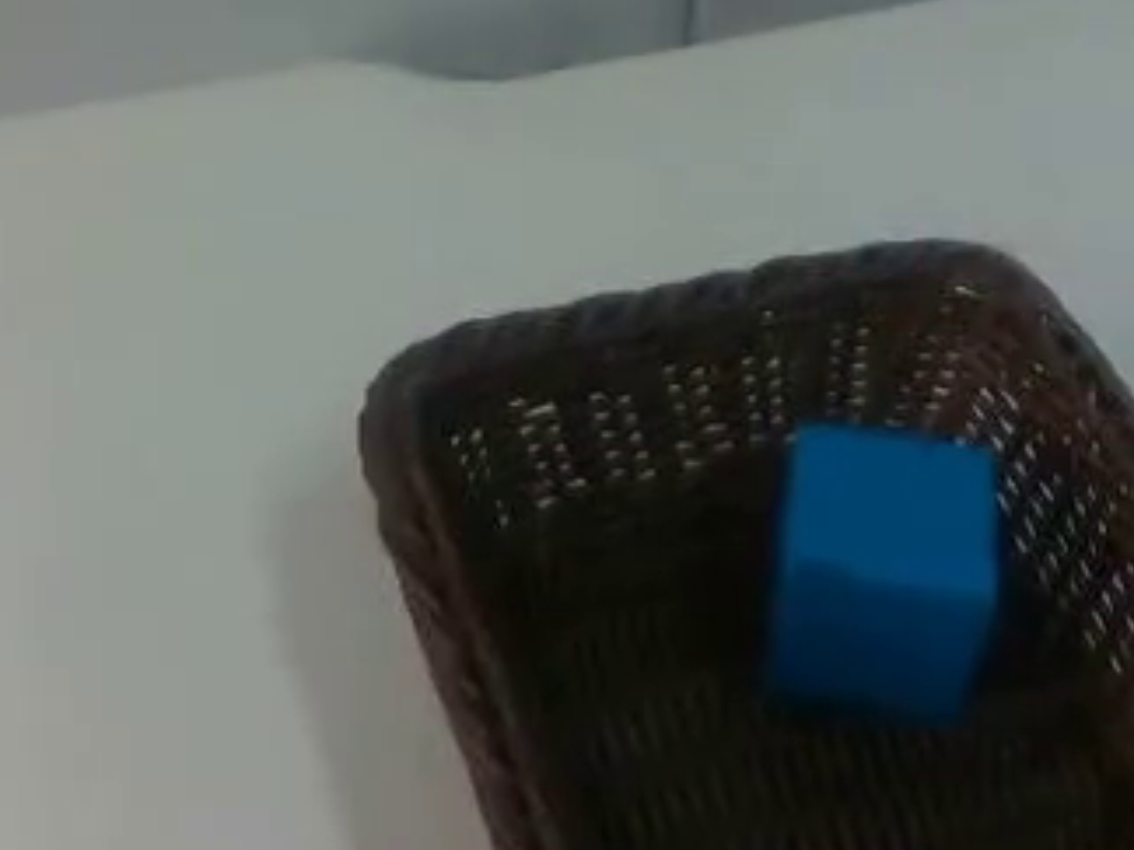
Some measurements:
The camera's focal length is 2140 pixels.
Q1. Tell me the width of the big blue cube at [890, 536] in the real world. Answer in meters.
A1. Probably around 0.050 meters.

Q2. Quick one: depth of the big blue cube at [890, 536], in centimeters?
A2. Roughly 51.4 centimeters from the viewpoint.

